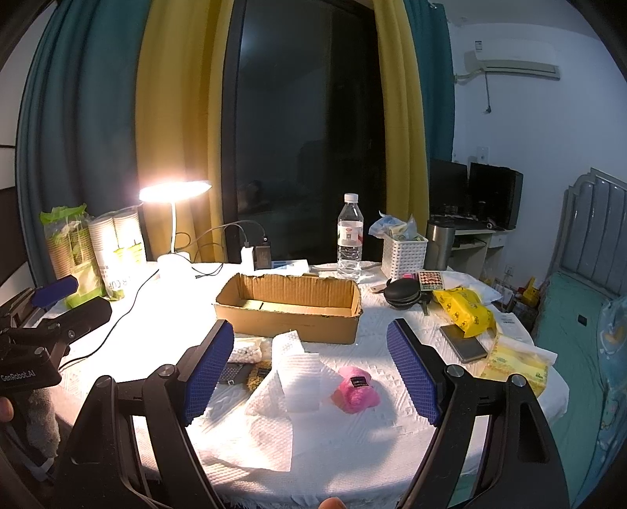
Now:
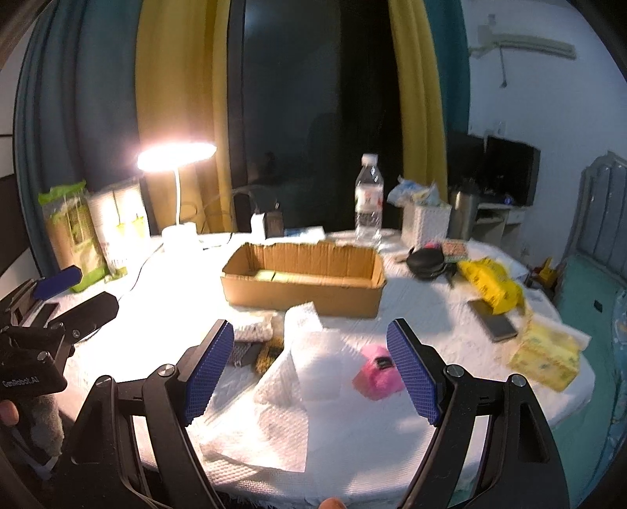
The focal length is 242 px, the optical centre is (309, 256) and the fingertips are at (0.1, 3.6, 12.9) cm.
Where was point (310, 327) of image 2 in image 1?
[294, 351]
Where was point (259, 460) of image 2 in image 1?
[251, 462]
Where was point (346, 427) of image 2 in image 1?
[325, 436]
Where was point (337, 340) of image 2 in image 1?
[317, 362]
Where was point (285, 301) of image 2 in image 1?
[271, 329]
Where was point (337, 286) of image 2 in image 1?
[319, 314]
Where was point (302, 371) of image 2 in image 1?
[287, 388]
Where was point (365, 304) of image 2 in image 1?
[343, 331]
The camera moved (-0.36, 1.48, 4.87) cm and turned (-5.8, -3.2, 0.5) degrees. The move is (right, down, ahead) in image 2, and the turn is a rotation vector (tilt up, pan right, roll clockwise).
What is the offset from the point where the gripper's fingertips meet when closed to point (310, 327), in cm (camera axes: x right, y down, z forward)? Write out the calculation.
Match in image 1: (294, 351)
Lens distortion: small
Without the rotation = (294, 351) rotated by (5.8, 3.2, -0.5) degrees = (309, 324)
Parallax in y = 324 - 327 = -3 px, too small to triangulate
Estimated depth ≈ 27.7 cm
Right of the camera ≈ 0.1 cm
Down from the camera ≈ 8.4 cm
Offset = (right, down, depth) - fingertips = (0.1, 8.4, 27.7) - (0.1, 3.6, 12.9) = (0.0, 4.8, 14.8) cm
Would the fingertips close on that exact spot? no
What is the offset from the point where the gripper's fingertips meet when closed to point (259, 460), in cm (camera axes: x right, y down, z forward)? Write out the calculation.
Match in image 1: (251, 462)
Lens distortion: too large to triangulate
Estimated depth ≈ 16.9 cm
Right of the camera ≈ -4.9 cm
Down from the camera ≈ 19.9 cm
Offset = (right, down, depth) - fingertips = (-4.9, 19.9, 16.9) - (0.1, 3.6, 12.9) = (-5.0, 16.3, 4.0) cm
Would the fingertips close on that exact spot? no
